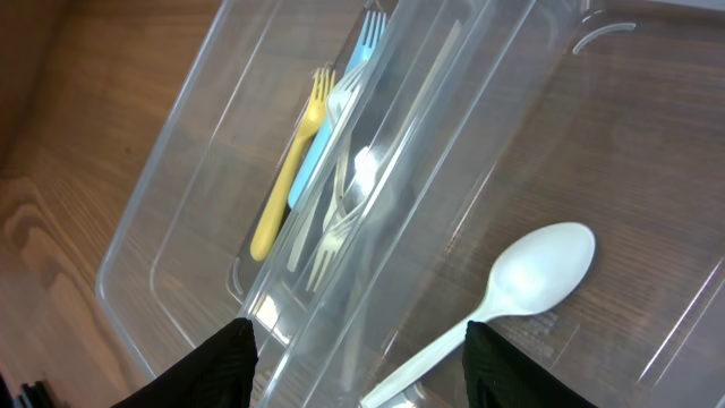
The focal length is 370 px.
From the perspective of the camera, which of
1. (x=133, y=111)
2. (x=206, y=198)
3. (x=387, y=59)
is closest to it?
(x=387, y=59)

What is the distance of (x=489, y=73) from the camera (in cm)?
23.7

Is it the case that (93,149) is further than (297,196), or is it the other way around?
(93,149)

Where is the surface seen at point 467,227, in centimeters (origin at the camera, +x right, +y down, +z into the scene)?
(6.6, 1.5, 22.5)

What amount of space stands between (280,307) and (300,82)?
0.187m

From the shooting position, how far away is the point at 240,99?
1.145 feet

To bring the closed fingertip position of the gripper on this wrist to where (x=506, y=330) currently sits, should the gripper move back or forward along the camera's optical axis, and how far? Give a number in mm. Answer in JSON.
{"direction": "forward", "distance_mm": 109}

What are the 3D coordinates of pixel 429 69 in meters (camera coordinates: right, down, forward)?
(0.050, -0.094, 0.258)

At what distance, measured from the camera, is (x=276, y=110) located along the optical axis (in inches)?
12.71

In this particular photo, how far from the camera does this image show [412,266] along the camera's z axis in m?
0.237

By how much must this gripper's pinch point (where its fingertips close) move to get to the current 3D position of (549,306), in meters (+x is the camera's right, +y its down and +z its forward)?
(0.102, 0.020, 0.100)

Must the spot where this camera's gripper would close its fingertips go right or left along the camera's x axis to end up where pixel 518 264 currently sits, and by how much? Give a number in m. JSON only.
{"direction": "right", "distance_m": 0.087}

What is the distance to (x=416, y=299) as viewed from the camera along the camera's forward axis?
0.760 ft

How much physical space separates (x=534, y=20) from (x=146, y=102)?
41.0cm

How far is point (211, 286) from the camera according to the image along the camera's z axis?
320 millimetres

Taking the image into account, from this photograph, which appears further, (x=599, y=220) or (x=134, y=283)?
(x=134, y=283)

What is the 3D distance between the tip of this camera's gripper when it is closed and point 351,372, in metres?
0.167

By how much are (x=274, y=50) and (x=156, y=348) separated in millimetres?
298

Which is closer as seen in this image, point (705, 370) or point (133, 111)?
point (705, 370)

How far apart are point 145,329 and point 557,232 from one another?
1.194 ft

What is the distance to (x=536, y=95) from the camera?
8.69 inches

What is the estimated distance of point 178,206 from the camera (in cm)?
36.1

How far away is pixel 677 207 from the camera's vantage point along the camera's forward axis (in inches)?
7.02

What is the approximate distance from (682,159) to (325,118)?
0.214m

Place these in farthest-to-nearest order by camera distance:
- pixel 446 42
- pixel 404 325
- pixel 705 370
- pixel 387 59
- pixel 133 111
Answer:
pixel 133 111
pixel 387 59
pixel 446 42
pixel 404 325
pixel 705 370

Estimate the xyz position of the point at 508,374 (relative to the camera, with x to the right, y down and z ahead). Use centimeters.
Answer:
(2.8, 3.2, 6.7)

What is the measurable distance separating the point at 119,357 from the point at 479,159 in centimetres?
38.8
